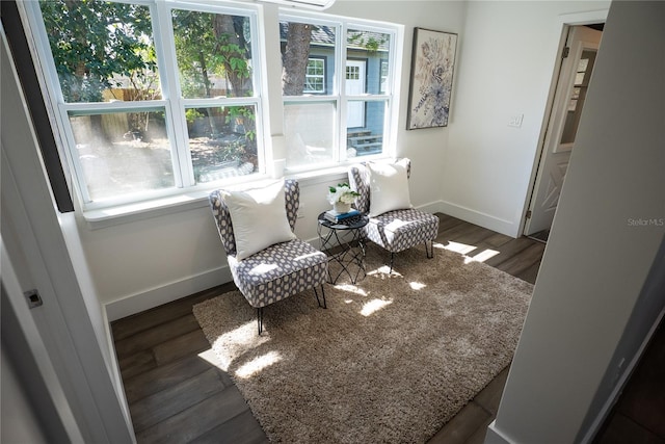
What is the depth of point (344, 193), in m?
2.793
